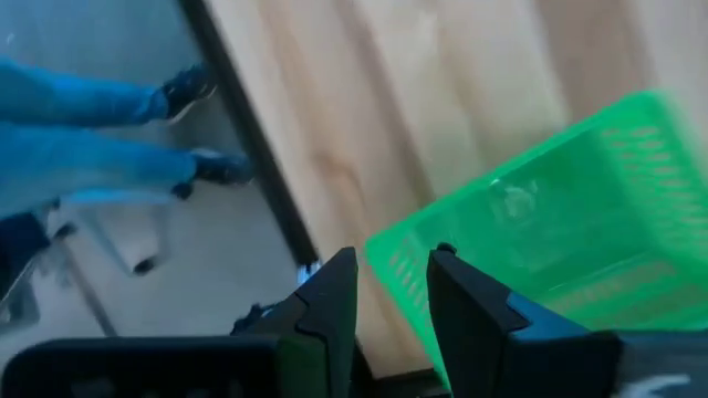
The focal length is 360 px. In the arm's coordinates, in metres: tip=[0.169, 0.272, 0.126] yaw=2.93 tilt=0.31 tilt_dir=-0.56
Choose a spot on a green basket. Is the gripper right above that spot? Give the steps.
Green basket: pixel (579, 222)
Where the gripper would land: (436, 179)
Offset right in the image ≈ 0.086 m
Offset up in the image ≈ -0.023 m
Image right, in the arm's axes = (cos(yaw), sin(yaw)) = (cos(2.93), sin(2.93)) = (-0.978, 0.210)
Image up, in the arm's axes = (-sin(yaw), cos(yaw)) = (-0.210, -0.978)
Move = offset right * image right + offset up * image up = 0.086 * (-0.978, 0.210) + (-0.023) * (-0.210, -0.978) = (-0.079, 0.041) m
Target = tip + move = (0.169, 0.272) + (-0.079, 0.041) = (0.090, 0.313) m
Length of the move = sqrt((-0.079)^2 + 0.041^2) = 0.089 m
Lined up (within 0.02 m)? 0.089 >= 0.02, so no
